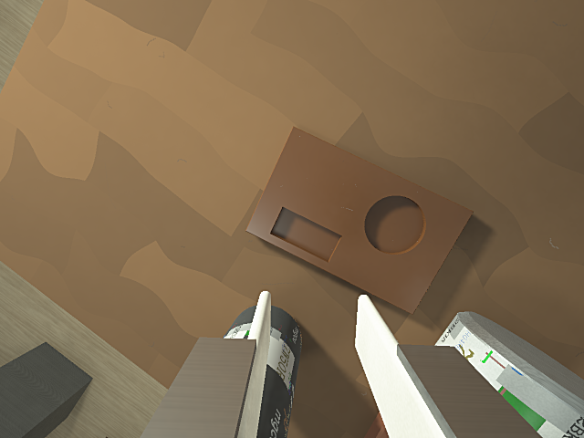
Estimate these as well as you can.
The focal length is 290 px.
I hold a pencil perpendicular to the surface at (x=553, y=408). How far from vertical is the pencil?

29°

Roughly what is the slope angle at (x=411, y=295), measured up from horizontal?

0°

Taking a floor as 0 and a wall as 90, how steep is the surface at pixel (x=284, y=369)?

90°

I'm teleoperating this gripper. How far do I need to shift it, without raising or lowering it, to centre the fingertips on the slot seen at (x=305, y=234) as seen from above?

2 centimetres

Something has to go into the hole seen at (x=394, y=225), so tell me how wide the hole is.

4 centimetres

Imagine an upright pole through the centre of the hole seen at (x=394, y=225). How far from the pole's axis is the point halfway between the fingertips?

5 centimetres

